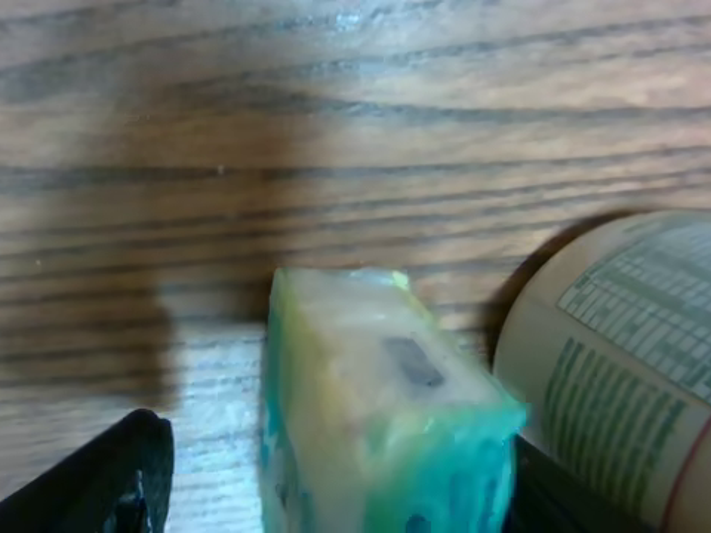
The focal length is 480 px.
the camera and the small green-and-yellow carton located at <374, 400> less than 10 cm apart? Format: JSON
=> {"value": true}
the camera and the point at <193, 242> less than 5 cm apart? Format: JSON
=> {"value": false}
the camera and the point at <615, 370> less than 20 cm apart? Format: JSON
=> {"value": true}
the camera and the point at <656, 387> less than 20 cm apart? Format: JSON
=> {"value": true}
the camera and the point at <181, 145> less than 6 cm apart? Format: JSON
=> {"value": false}
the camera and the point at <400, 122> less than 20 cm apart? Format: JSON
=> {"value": true}
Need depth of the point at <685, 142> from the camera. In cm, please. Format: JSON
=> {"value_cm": 10.7}
